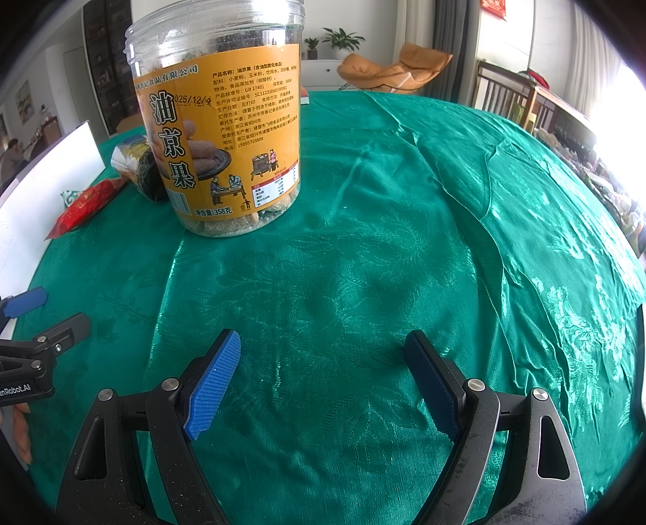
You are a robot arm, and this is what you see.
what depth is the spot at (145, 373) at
105 mm
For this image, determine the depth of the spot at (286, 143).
138 mm
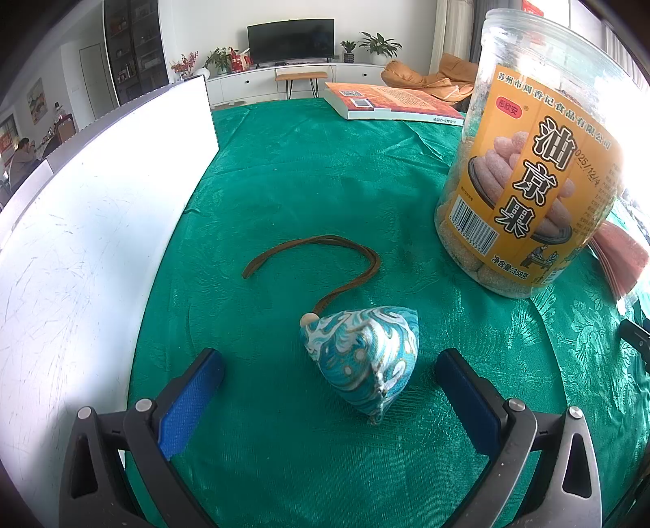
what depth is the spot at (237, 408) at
110 mm
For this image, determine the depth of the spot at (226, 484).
85 mm
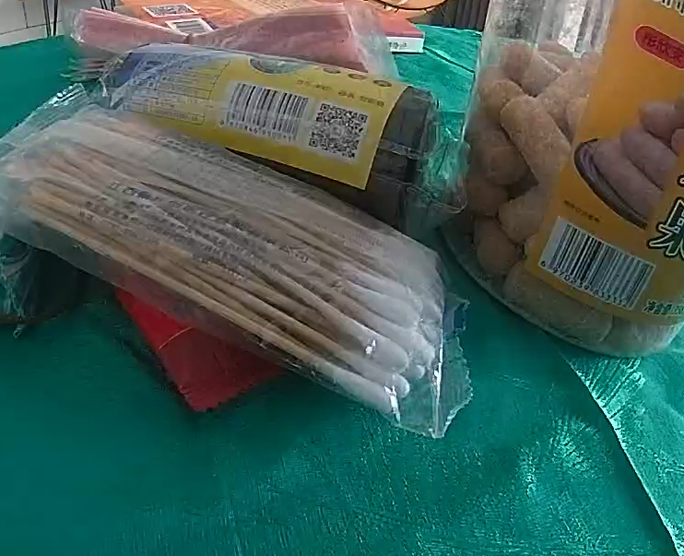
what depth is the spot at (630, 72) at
147 mm
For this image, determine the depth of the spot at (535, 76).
194 mm
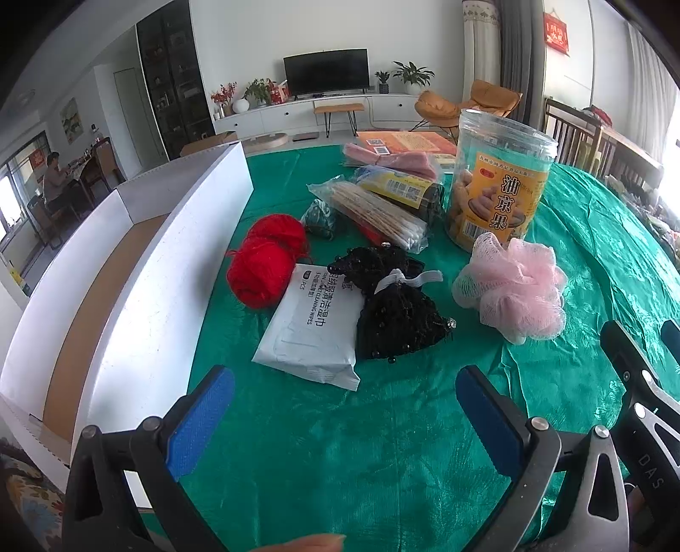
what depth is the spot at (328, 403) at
204 mm
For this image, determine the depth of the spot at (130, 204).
421 mm
